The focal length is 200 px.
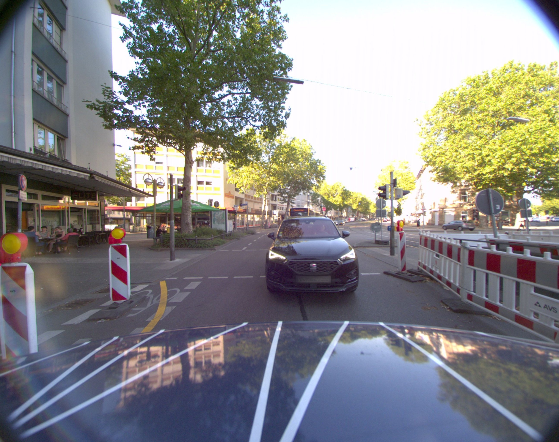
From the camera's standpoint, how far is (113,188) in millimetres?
12115

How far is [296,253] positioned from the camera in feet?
12.5

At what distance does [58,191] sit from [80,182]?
261cm

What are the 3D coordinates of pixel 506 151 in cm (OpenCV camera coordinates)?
(2379, -752, 2067)

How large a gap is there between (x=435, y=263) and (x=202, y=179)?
32178 millimetres

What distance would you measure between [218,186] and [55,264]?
25.8 m

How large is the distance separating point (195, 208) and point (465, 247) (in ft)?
45.3

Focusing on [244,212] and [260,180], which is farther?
[244,212]

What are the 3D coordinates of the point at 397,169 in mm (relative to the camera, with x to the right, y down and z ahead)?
(30318, -13832, 50975)

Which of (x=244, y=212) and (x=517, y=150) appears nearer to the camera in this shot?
(x=517, y=150)

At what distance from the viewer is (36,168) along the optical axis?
21.8ft

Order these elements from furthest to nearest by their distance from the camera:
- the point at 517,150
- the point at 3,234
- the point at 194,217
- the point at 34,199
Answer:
the point at 194,217 > the point at 517,150 > the point at 34,199 > the point at 3,234

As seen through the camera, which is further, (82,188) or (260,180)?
(260,180)

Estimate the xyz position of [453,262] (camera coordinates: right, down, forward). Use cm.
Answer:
(305, 70, 347)

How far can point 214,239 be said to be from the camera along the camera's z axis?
445 inches

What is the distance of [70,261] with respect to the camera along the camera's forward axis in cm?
793

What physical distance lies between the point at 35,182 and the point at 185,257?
27.4 feet

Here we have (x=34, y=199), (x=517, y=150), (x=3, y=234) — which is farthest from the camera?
(x=517, y=150)

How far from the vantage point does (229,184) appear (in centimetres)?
3414

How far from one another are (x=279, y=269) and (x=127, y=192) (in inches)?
530

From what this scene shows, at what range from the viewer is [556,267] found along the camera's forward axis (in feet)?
9.73

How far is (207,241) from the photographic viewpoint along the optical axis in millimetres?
10352

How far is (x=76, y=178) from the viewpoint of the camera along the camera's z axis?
8.01 metres
